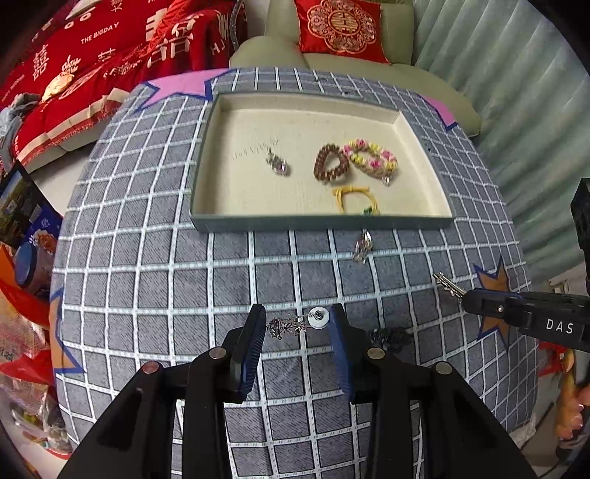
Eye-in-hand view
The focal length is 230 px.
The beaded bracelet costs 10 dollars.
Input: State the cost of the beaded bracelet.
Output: The beaded bracelet costs 10 dollars.
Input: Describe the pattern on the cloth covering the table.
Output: A grid of pale lines
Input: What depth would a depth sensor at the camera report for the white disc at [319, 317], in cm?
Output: 13.3cm
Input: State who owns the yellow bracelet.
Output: Can't tell from the photo
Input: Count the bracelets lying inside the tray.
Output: There are three bracelets in the tray.
